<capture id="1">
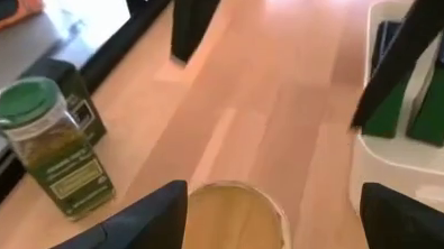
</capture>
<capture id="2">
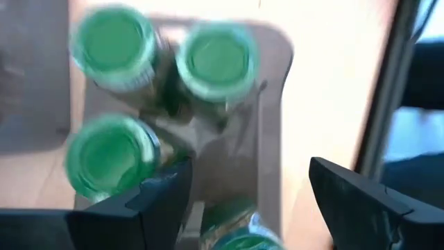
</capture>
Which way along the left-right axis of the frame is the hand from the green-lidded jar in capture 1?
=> right
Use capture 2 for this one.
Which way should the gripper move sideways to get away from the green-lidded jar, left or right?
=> right
